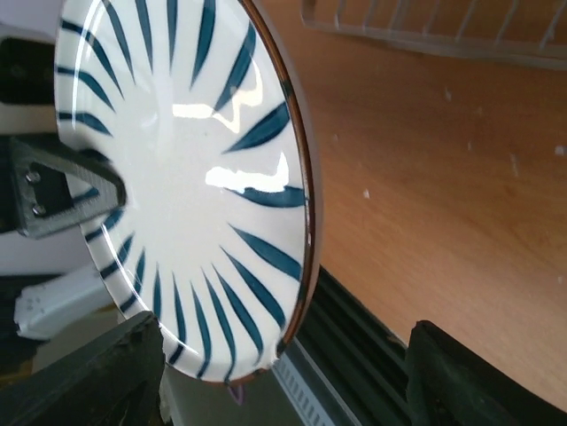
is the striped plate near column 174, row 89 on the gripper's right side
Return a boolean.
false
Please tell me how far I should go up or down in the gripper's frame to center on the striped plate. (in centimetres) Use a full sentence.
In the tool frame, the up-or-down offset from the tool line to the striped plate is 5.0 cm up.
Is the gripper going to be short of the striped plate even after moving 11 cm in the direction it points? Return a boolean.
false
